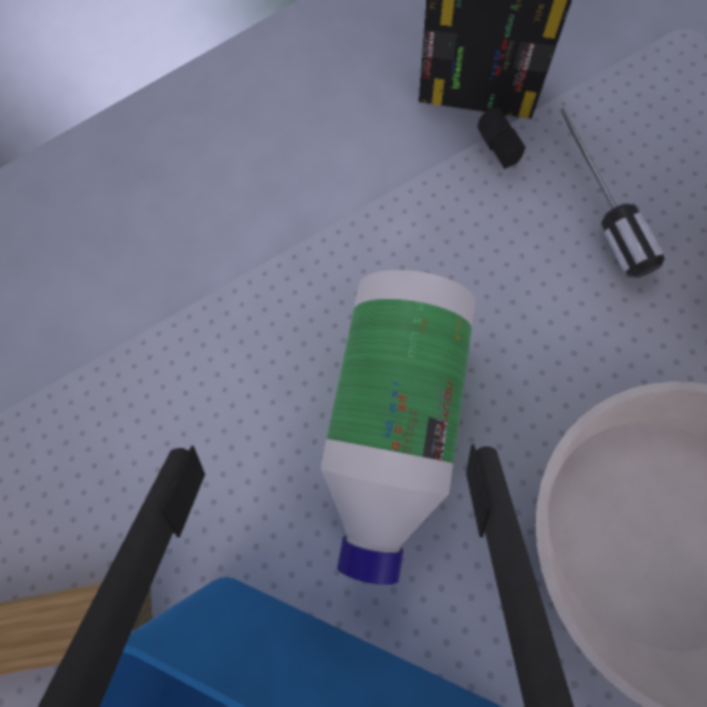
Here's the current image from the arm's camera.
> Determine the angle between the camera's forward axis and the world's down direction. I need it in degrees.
16°.
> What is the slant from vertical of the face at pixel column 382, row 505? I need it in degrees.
55°.
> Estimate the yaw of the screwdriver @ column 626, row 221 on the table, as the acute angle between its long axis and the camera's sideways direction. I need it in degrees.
74°.
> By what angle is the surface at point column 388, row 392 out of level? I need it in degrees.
6°.
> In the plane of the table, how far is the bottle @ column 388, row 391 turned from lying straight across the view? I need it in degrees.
79°.
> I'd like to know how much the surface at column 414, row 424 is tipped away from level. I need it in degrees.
19°.
